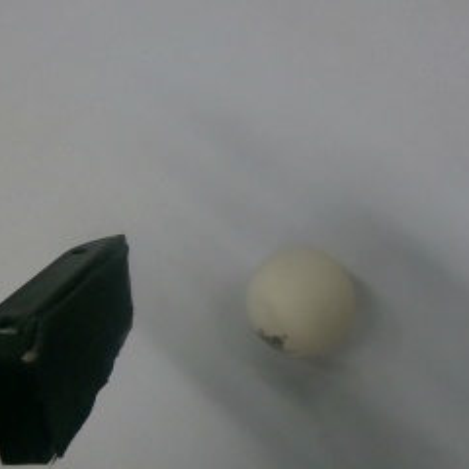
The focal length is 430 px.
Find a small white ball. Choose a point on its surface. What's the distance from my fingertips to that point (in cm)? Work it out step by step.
Where the fingertips would meet: at (302, 258), depth ≈ 11.2 cm
Small white ball: at (301, 298), depth ≈ 14.2 cm
Ahead = object depth − fingertip depth = 14.2 − 11.2 = 3.0 cm
Right of the fingertips ≈ 0.2 cm
Down from the fingertips ≈ 1.5 cm
Distance = √(ahead² + right² + down²) = √(3.0² + 0.2² + 1.5²) = 3.4 cm
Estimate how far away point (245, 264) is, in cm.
18.7
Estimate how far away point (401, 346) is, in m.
0.174
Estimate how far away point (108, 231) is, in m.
0.192
